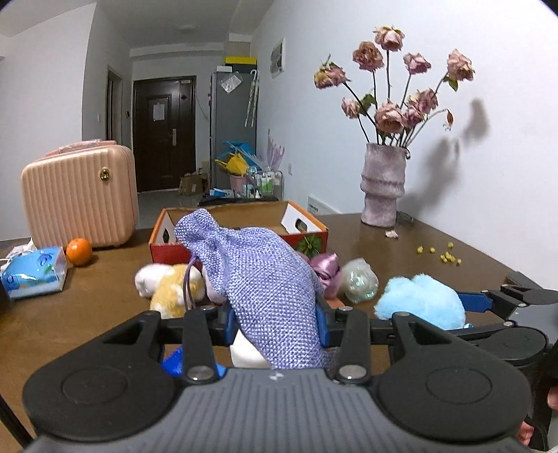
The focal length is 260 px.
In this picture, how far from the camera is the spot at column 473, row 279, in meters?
Roughly 0.45 meters
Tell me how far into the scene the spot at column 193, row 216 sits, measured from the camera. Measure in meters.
Roughly 0.16 meters
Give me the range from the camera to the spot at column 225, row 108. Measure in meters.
Roughly 2.86 meters
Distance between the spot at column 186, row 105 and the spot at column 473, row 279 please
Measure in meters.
Roughly 4.95 meters
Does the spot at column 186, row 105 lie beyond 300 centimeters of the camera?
Yes
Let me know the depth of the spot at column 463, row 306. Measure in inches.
Roughly 8 inches
